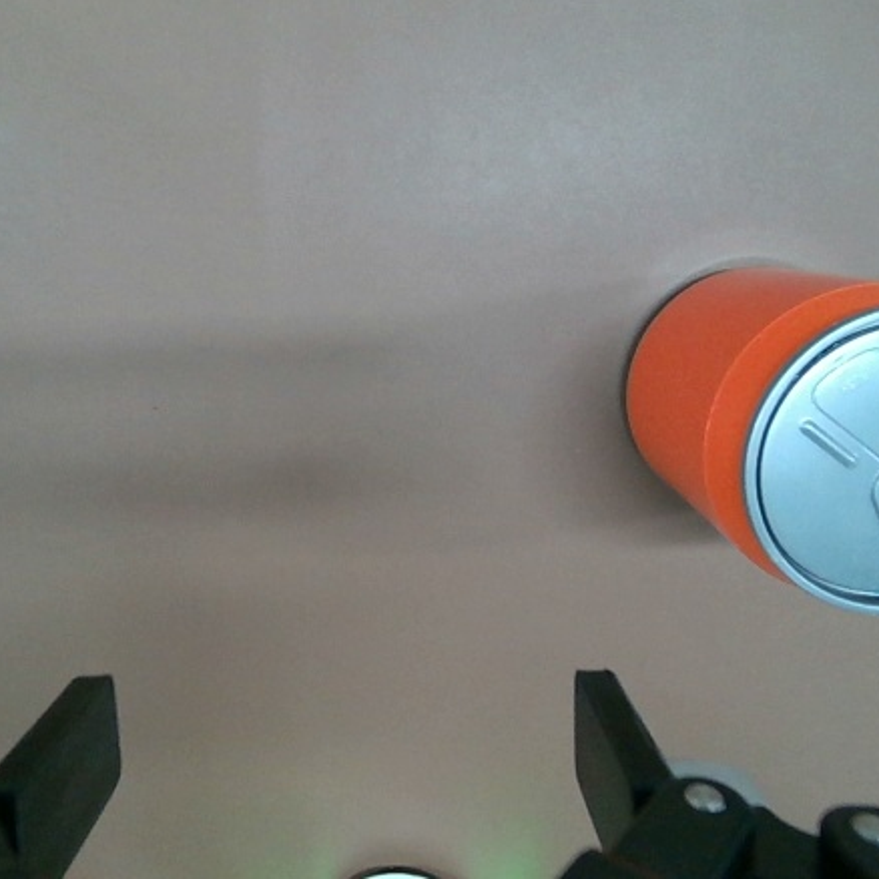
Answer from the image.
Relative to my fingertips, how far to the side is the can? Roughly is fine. Right by 237 millimetres.
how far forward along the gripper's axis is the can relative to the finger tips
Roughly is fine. About 227 millimetres.
